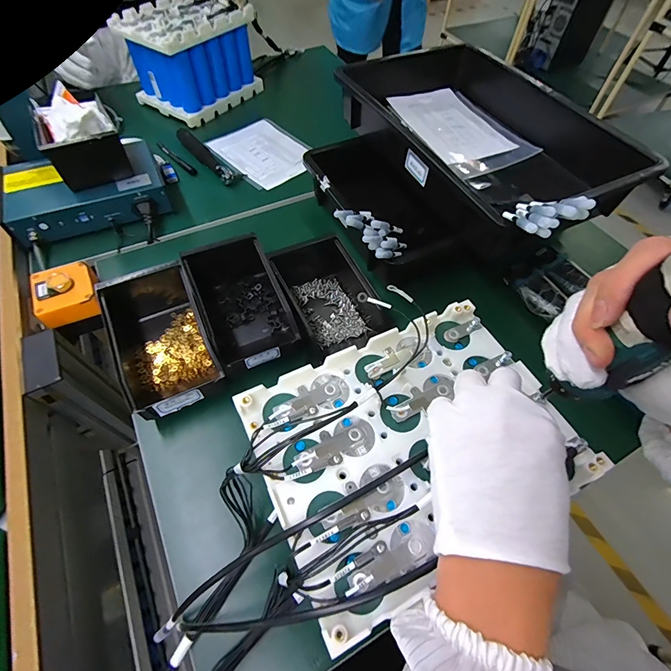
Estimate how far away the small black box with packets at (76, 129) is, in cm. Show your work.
Edges: (57, 82), (100, 186)
Real size ≈ 17.8 cm
Size in pixels = √((100 - 57)² + (186 - 82)²) = 113 px
Focal length ≈ 360 px
Depth = focal length × real size / size in pixels = 360 × 17.8 / 113 = 56.7 cm
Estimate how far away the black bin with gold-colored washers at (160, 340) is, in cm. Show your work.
Edges: (131, 274), (184, 408)
Real size ≈ 18.1 cm
Size in pixels = √((184 - 131)² + (408 - 274)²) = 144 px
Depth = focal length × real size / size in pixels = 360 × 18.1 / 144 = 45.3 cm
